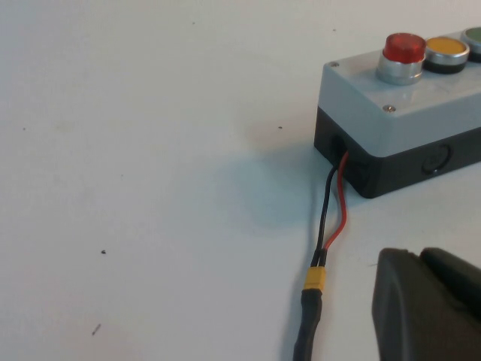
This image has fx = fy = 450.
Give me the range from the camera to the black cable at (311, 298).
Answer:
24.3 centimetres
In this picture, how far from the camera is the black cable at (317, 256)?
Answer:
26.8 centimetres
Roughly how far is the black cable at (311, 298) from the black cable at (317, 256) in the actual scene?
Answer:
3.2 centimetres
